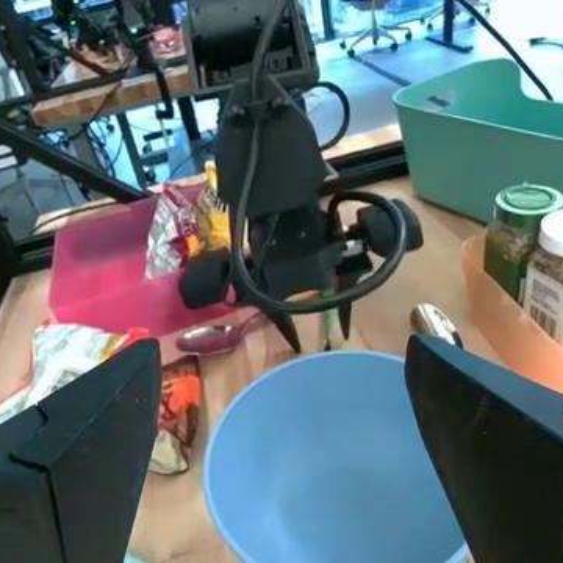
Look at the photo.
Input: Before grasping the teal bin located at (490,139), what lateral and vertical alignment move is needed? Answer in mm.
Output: right by 210, then up by 10
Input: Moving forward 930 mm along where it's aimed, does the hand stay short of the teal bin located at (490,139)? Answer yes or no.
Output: no
